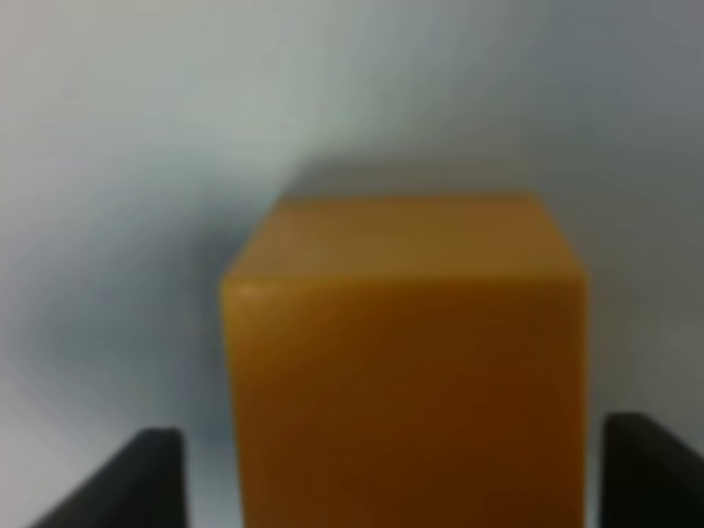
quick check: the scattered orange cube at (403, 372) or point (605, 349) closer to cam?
The scattered orange cube at (403, 372)

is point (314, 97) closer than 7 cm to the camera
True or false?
False

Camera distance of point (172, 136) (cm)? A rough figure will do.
13 cm

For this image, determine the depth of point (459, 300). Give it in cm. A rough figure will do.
10 cm

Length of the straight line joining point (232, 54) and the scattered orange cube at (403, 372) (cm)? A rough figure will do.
5 cm

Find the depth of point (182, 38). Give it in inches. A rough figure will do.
5 in

